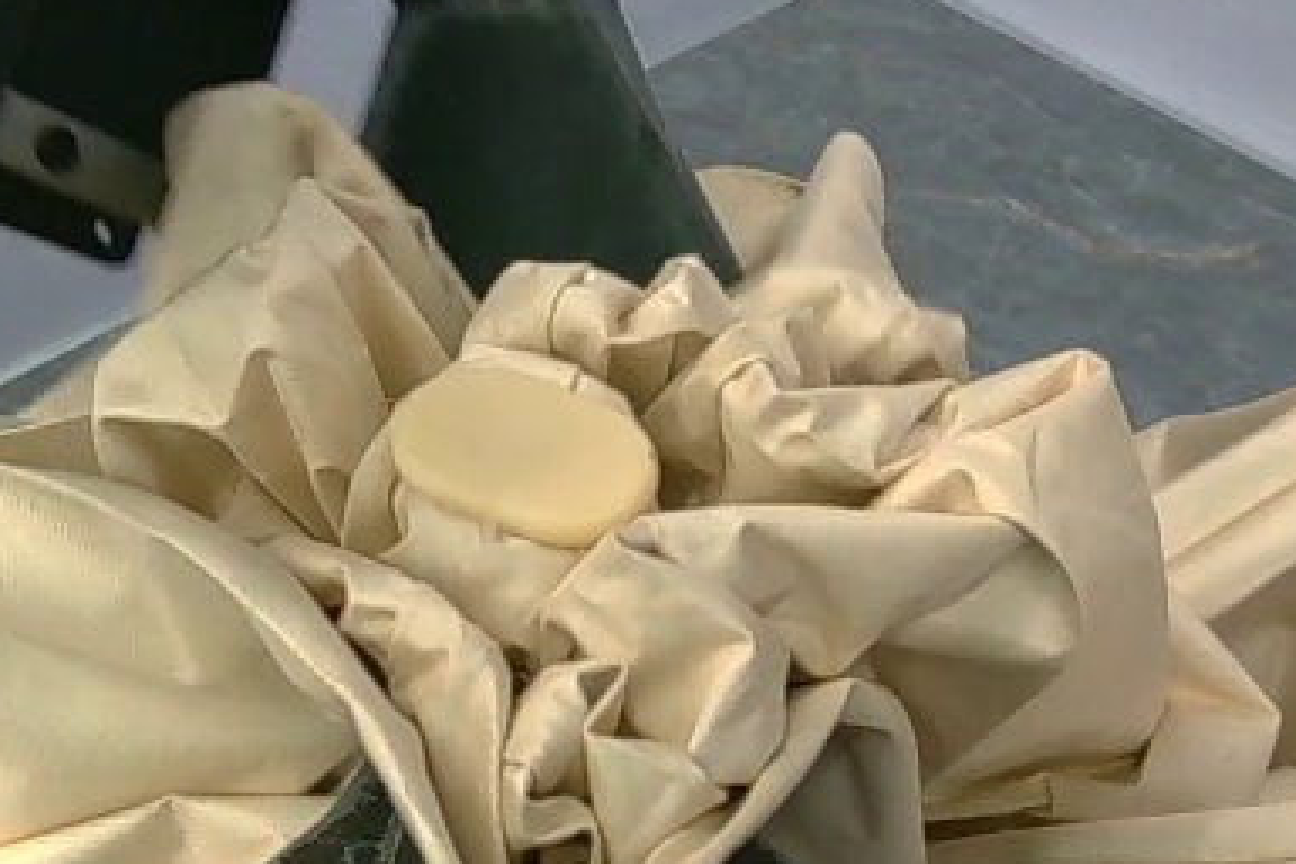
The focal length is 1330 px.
Operator: Tell me whether the pale round knob is left or right of the fabric at [1064, 686] in the image.
Robot: Left.
Operator: Starting from the pale round knob, which way in the image do you go to reach the fabric at [1064, 686]: up or down?
Robot: Down.
